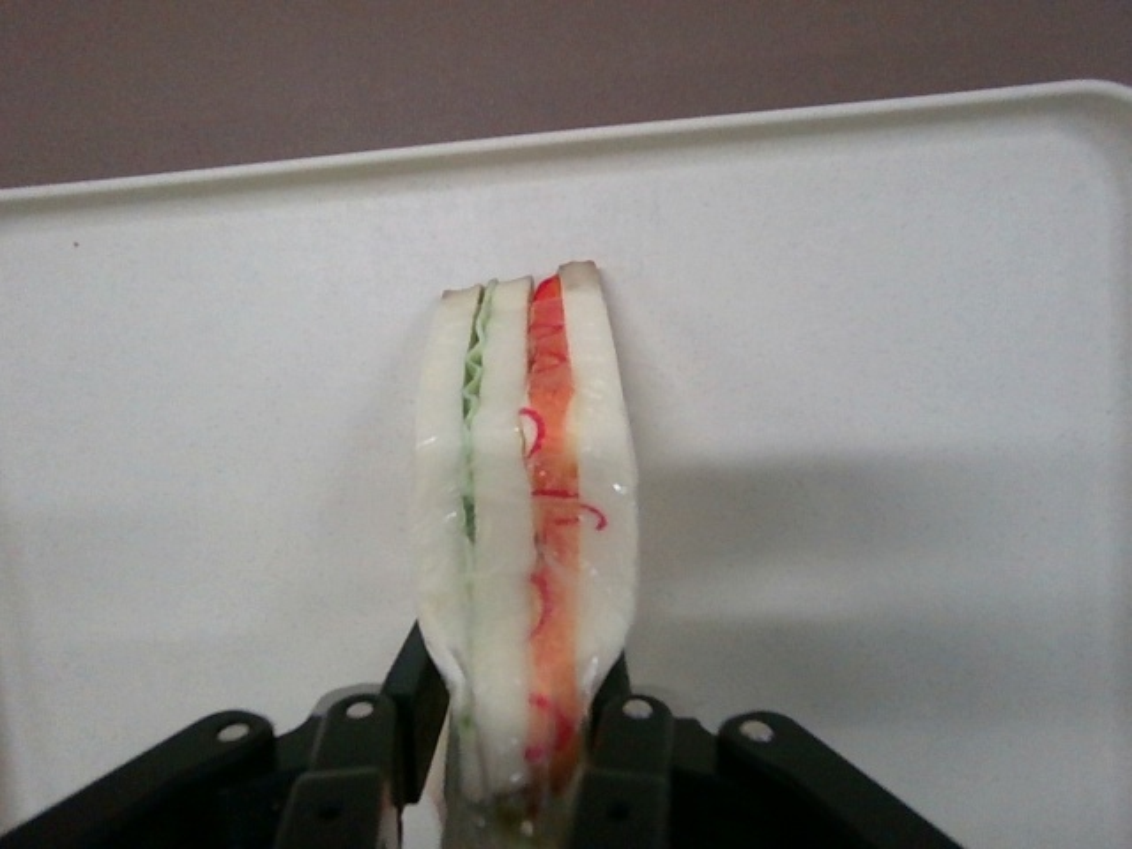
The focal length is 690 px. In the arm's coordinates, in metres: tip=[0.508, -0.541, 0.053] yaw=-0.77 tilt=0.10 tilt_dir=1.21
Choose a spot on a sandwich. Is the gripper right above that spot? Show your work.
Sandwich: at (526, 531)
Spot straight below the gripper: (520, 653)
Gap right in the image ≈ 0.005 m
Gap up in the image ≈ 0.035 m
Image right, in the arm's axes = (cos(yaw), sin(yaw)) = (cos(-0.77), sin(-0.77)) = (0.718, -0.696)
Image up, in the arm's axes = (-sin(yaw), cos(yaw)) = (0.696, 0.718)
Move = gap right × image right + gap up × image up = 0.005 × (0.718, -0.696) + 0.035 × (0.696, 0.718) = (0.028, 0.022) m
Goal = tip + move = (0.508, -0.541) + (0.028, 0.022) = (0.536, -0.519) m
Distance to move = √(0.028² + 0.022²) = 0.036 m
Lined up (within 0.02 m)? 0.036 ≥ 0.02, so no
